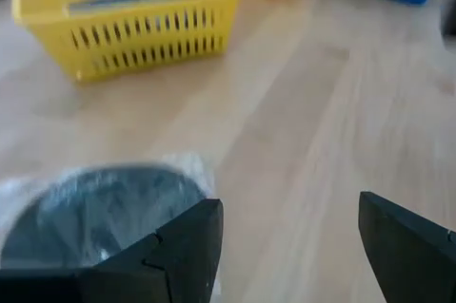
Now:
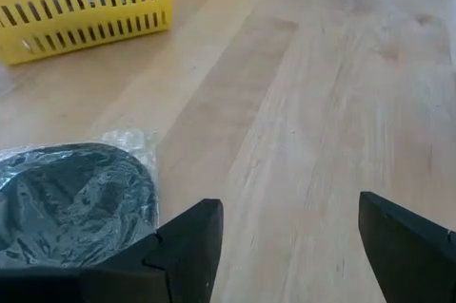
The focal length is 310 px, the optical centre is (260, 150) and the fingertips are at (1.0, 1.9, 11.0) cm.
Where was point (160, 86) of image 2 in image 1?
[216, 109]
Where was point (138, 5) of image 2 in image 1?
[199, 29]
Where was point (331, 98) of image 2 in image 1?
[386, 131]
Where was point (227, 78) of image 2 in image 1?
[280, 104]
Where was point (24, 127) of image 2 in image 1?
[90, 144]
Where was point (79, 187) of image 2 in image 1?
[143, 208]
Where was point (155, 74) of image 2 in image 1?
[211, 96]
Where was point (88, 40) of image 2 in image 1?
[149, 60]
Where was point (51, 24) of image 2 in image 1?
[119, 46]
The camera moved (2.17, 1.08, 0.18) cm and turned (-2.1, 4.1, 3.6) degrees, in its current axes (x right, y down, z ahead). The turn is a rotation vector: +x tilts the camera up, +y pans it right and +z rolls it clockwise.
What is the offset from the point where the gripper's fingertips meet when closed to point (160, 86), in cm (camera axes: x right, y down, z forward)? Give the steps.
Same point in image 1: (216, 109)
Lens distortion: small
Corrected for the turn = (216, 109) rotated by (2.1, -4.1, -3.6) degrees = (190, 100)
Shift in x = 190 - 160 = 30 px
Pixels from centre = 190 - 260 = -70 px
Depth = (focal length * move right - pixels from centre * move ahead) / shift = (310 * 2.17 - (-70) * 0.18) / 30 = (672.7 - (-12.6)) / 30 = 685.3 / 30 = 22.8 cm
Right of the camera = (x - centre x) * depth / focal length = (160 - 260) * 22.8 / 310 = -7.4 cm
Down from the camera = (y - centre y) * depth / focal length = (86 - 150) * 22.8 / 310 = -4.7 cm
Offset = (right, down, depth) - fingertips = (-7.4, -4.7, 22.8) - (1.0, 1.9, 11.0) = (-8.4, -6.6, 11.8) cm
Between the fingers? no
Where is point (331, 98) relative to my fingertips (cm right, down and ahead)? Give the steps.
Same point in image 1: (386, 131)
Lens distortion: small
Corrected for the turn = (386, 131) rotated by (2.1, -4.1, -3.6) degrees = (359, 113)
Shift in x = 359 - 331 = 28 px
Pixels from centre = 359 - 260 = 99 px
Depth = (focal length * move right - pixels from centre * move ahead) / shift = (310 * 2.17 - 99 * 0.18) / 28 = (672.7 - 17.82) / 28 = 654.88 / 28 = 23.4 cm
Right of the camera = (x - centre x) * depth / focal length = (331 - 260) * 23.4 / 310 = 5.4 cm
Down from the camera = (y - centre y) * depth / focal length = (98 - 150) * 23.4 / 310 = -3.9 cm
Offset = (right, down, depth) - fingertips = (5.4, -3.9, 23.4) - (1.0, 1.9, 11.0) = (4.4, -5.8, 12.4) cm
Between the fingers? no
